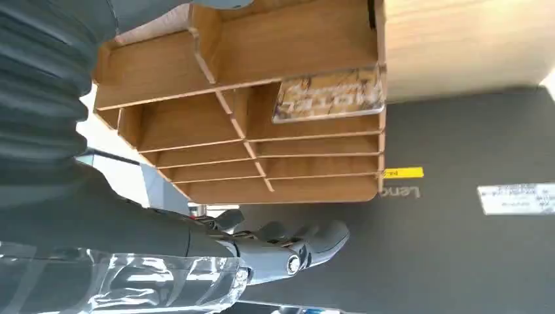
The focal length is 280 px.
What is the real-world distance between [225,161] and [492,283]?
23.8 centimetres

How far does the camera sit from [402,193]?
28.7 centimetres

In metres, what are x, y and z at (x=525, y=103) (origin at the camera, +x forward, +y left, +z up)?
(0.301, -0.266, 0.060)

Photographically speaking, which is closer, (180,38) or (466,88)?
(180,38)

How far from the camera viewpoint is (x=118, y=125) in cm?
22.3

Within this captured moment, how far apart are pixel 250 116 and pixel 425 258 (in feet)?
0.648

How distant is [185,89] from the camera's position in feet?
0.584

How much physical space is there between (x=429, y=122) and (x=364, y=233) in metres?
0.153

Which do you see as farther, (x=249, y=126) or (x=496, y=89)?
(x=496, y=89)

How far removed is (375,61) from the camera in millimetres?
145

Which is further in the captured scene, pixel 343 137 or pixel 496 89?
pixel 496 89

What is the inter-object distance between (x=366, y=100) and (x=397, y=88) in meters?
0.224

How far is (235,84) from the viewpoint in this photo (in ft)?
0.550

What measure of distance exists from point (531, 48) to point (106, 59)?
0.361 m

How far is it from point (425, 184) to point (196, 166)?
0.749ft

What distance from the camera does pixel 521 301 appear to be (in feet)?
0.703

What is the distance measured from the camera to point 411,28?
230mm

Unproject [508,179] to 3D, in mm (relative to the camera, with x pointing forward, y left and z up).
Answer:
(262, -216, -19)

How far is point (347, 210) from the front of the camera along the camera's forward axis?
0.295 meters

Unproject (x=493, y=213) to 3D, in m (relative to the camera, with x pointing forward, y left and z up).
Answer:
(0.251, -0.193, -0.049)

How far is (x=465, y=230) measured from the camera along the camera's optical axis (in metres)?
0.251
